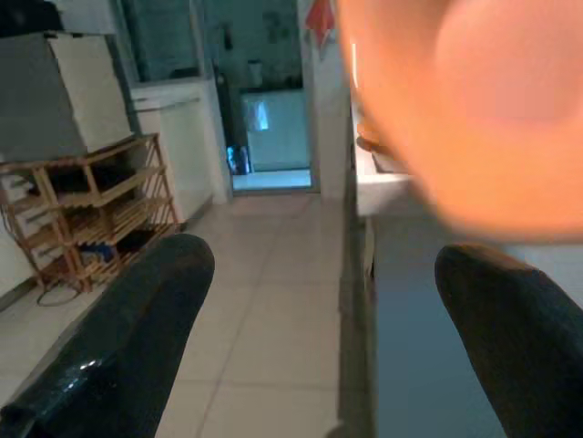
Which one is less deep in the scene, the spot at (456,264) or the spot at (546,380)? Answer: The spot at (546,380)
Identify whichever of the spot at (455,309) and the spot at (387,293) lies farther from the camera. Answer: The spot at (387,293)
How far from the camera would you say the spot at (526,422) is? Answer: 2.7 inches
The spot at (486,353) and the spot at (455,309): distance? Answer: 0.6 inches
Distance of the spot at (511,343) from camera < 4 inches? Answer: Yes
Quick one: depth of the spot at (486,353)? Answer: 3.1 inches
